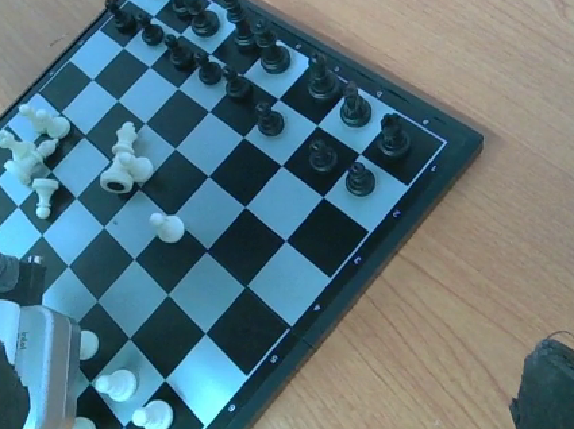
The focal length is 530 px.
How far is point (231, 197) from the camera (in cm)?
30.5
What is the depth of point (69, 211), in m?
0.334
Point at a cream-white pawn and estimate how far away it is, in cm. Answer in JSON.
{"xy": [169, 228], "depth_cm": 29.7}
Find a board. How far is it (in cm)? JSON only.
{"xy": [216, 313], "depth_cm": 28.1}
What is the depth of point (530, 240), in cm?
26.5
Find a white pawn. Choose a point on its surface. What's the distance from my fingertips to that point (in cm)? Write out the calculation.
Where the fingertips would meet: at (267, 368), depth ~ 9.5 cm
White pawn: at (154, 417), depth ~ 26.3 cm
Ahead = object depth - fingertip depth = 26.3 - 9.5 = 16.8 cm
Right of the fingertips ~ -5.4 cm
Down from the fingertips ~ 8.4 cm
Straight-line distance = sqrt(ahead**2 + right**2 + down**2) = sqrt(16.8**2 + (-5.4)**2 + 8.4**2) = 19.5 cm
